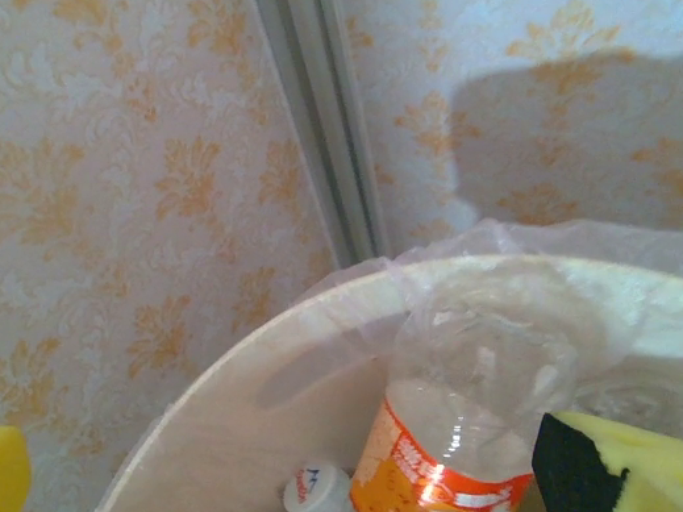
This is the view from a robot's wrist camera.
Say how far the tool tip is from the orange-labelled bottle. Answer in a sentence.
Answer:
The distance from the fingertips to the orange-labelled bottle is 10.1 cm.
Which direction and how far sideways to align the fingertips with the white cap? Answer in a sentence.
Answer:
Measured left/right from the fingertips, the white cap sits 1.7 cm to the right.
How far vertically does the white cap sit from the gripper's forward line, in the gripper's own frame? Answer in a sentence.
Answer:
On the wrist cam picture, the white cap is away from where the fingers aim, vertically, by 13.9 cm down.
